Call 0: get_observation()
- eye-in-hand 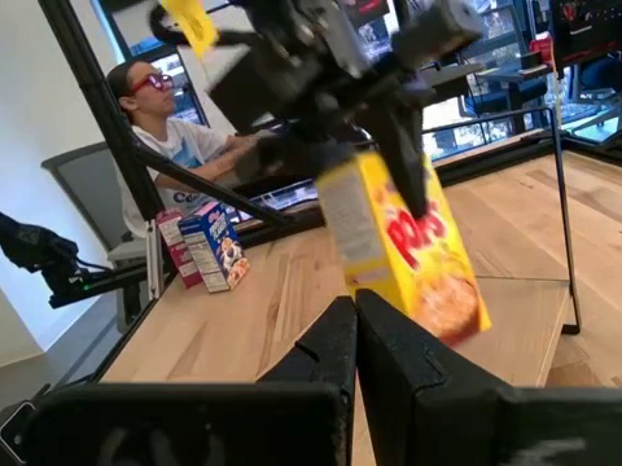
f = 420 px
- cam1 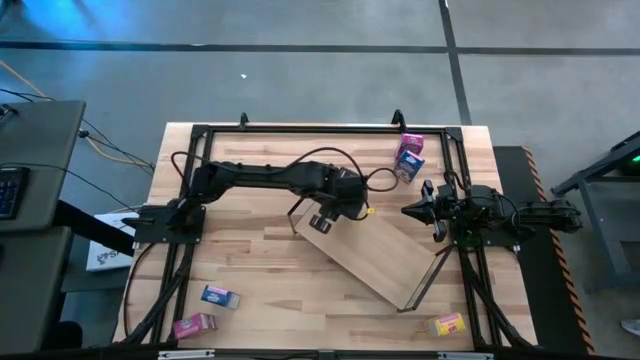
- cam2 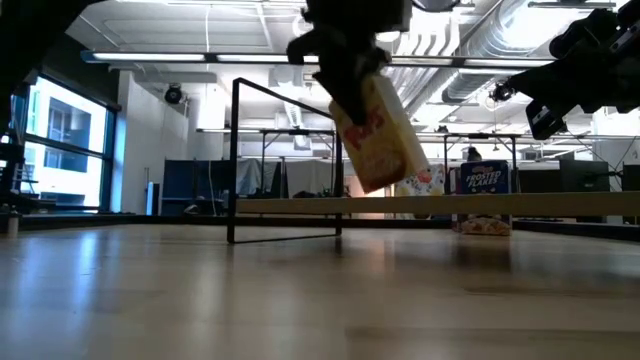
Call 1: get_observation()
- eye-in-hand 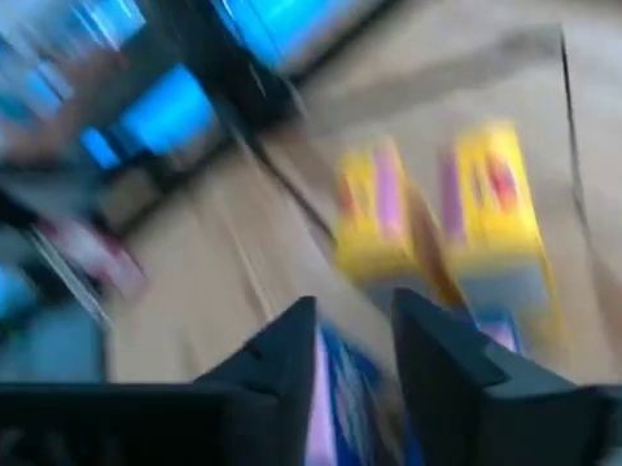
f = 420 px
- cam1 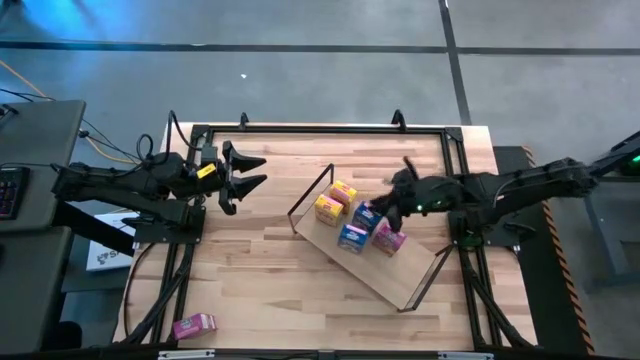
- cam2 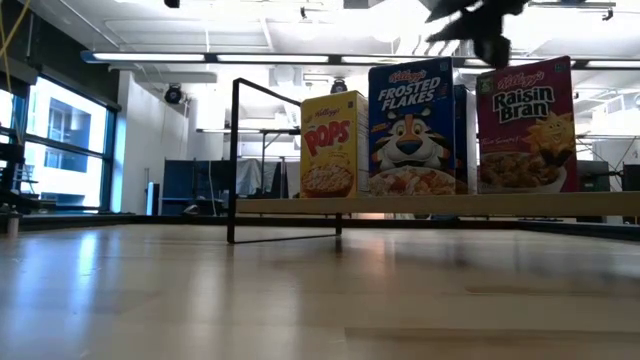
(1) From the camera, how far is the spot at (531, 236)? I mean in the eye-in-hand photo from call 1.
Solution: 0.17 meters
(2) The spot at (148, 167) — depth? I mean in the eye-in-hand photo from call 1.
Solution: 0.76 meters
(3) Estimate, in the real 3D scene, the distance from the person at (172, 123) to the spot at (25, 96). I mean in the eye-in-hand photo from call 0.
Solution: 2.27 meters
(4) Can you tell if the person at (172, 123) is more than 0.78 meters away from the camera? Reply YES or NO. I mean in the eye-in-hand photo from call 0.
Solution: YES
